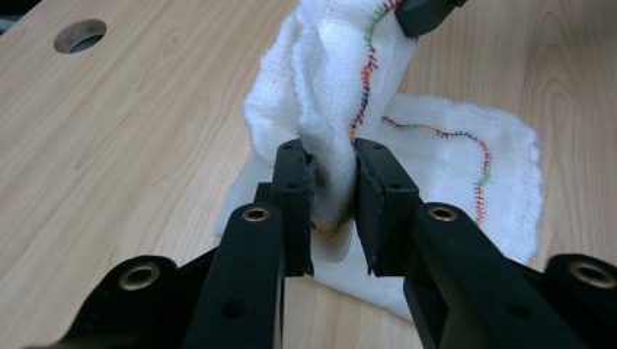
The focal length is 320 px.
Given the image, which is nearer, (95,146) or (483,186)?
(483,186)

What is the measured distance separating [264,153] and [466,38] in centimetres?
21.7

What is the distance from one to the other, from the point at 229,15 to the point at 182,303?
0.947ft

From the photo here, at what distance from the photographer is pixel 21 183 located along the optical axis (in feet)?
0.698

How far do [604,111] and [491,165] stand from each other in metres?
0.088

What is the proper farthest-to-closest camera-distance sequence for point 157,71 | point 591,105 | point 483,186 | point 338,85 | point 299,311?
1. point 157,71
2. point 591,105
3. point 483,186
4. point 299,311
5. point 338,85

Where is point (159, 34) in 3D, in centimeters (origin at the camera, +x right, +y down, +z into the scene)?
(-13.3, -12.6, 28.3)

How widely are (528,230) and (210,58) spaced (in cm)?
25.3

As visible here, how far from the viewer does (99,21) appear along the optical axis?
0.302 m

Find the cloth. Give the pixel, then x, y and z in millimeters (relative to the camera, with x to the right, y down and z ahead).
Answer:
(342, 109), at (11, -20, 98)

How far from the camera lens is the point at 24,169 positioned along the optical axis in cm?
21.9

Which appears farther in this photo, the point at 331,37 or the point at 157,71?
the point at 157,71

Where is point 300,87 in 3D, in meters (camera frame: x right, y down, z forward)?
(-0.002, -0.024, 0.089)

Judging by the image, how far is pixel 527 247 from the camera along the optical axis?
164 millimetres

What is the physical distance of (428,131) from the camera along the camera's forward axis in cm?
20.6

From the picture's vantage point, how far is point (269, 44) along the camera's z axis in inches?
10.32

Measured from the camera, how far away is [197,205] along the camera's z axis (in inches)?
7.59

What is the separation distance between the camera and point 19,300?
17.3cm
